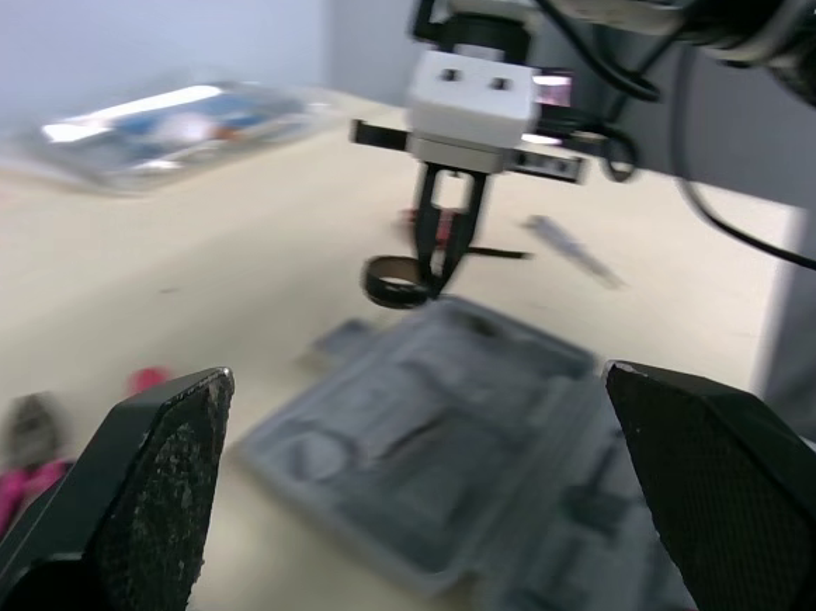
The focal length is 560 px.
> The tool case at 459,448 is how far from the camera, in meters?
0.278 m
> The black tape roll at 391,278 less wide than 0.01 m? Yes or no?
no
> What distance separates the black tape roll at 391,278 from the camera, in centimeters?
31.8 cm
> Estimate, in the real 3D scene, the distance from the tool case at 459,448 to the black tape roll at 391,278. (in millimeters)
102 mm
